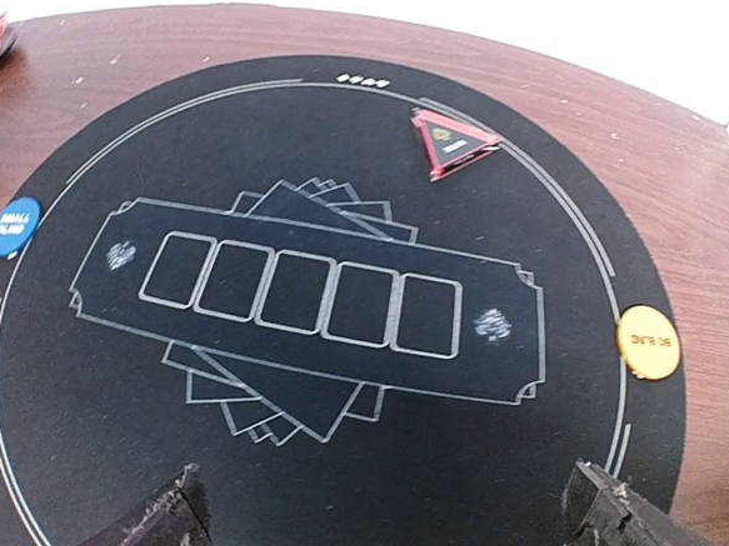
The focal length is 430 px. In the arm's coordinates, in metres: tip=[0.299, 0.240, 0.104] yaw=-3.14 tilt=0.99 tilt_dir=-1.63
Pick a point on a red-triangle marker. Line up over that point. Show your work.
Red-triangle marker: at (457, 144)
Where the gripper would land: (372, 507)
Gap right in the picture ≈ 0.058 m
Gap up in the picture ≈ 0.227 m
Picture right, in the arm's axes = (cos(yaw), sin(yaw)) = (cos(-3.14), sin(-3.14)) = (-1.000, -0.002)
Picture up, in the arm's axes = (-sin(yaw), cos(yaw)) = (0.002, -1.000)
Move = gap right · picture right + gap up · picture up = 0.058 · (-1.000, -0.002) + 0.227 · (0.002, -1.000) = (-0.058, -0.227) m
Goal = tip + move = (0.299, 0.240) + (-0.058, -0.227) = (0.241, 0.013) m
Distance to move = √((-0.058)² + (-0.227)²) = 0.234 m
Lined up before moving (within 0.02 m)? 0.234 ≥ 0.02, so no
